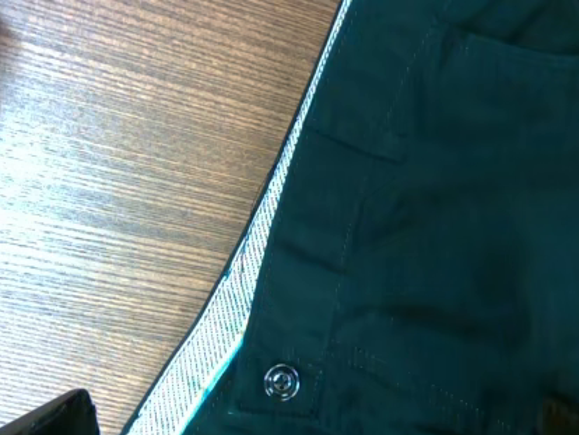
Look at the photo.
Q1. Does forward motion of 9 in put the gripper's fingertips on the far side of the point level with the dark cloth at (516, 259)?
a: Yes b: No
A1. a

Q2. Which sideways move, left or right, lines the gripper up with the dark cloth at (516, 259)?
a: right b: left
A2. a

